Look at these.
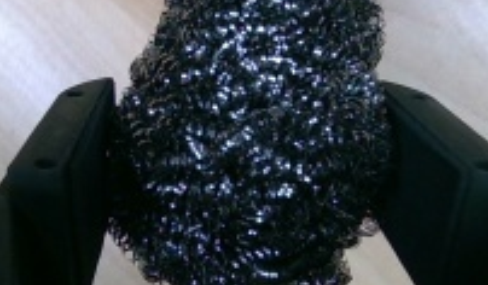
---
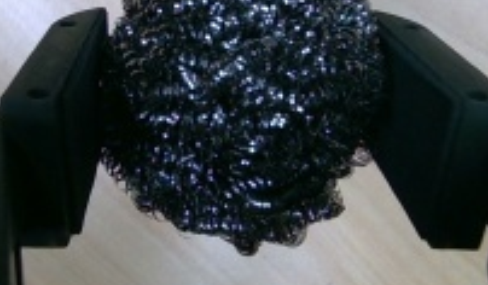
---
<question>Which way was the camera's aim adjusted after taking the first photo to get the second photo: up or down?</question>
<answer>down</answer>
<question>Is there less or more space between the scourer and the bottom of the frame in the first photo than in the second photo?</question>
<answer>less</answer>
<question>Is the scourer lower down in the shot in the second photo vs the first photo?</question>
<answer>no</answer>
